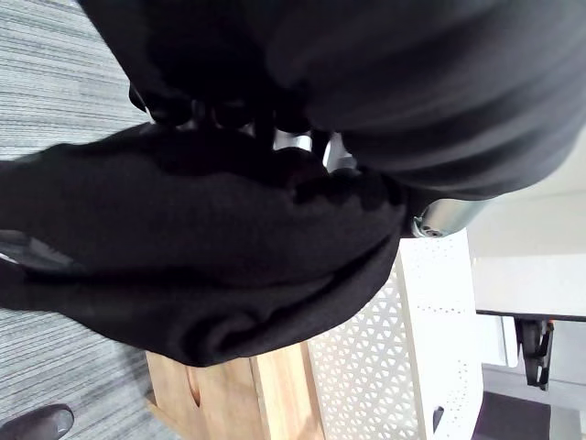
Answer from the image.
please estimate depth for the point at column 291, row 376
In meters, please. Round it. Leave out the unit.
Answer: 0.35
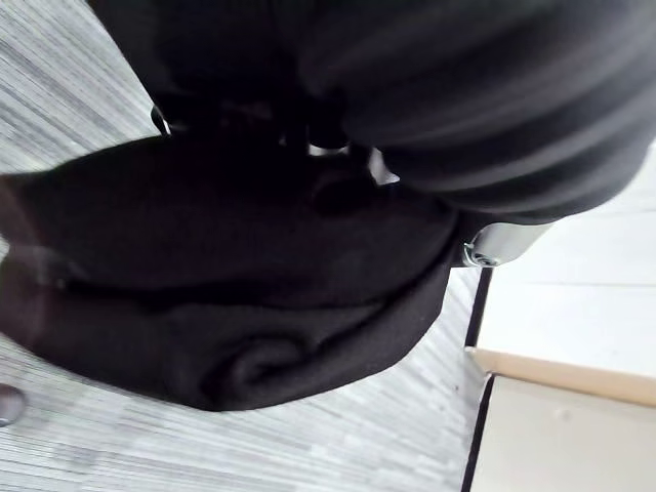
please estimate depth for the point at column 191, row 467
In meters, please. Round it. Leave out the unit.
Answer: 0.61
